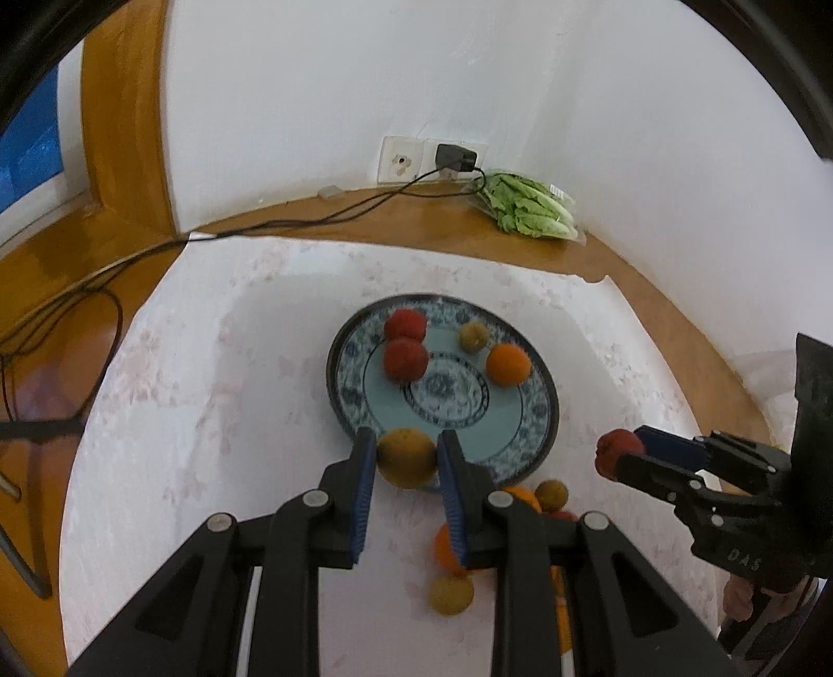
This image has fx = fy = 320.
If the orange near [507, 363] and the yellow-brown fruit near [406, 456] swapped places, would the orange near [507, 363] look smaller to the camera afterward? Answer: No.
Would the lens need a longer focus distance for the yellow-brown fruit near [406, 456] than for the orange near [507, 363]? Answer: No.
